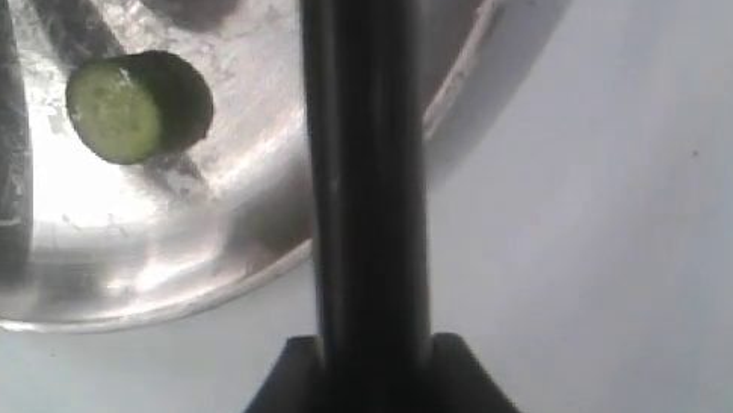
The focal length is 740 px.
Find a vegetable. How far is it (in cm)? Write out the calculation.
Pixel: (141, 106)
Opposite edges: (71, 119), (210, 96)
Apparent size = sqrt((210 - 71)^2 + (119 - 96)^2) = 141 px
True size: about 3.2 cm
Distance from the camera = focal length * true size / apparent size = 740 * 3.2 / 141 = 16.8 cm
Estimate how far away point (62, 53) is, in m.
0.185
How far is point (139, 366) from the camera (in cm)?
21.1
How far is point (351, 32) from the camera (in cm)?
9.5
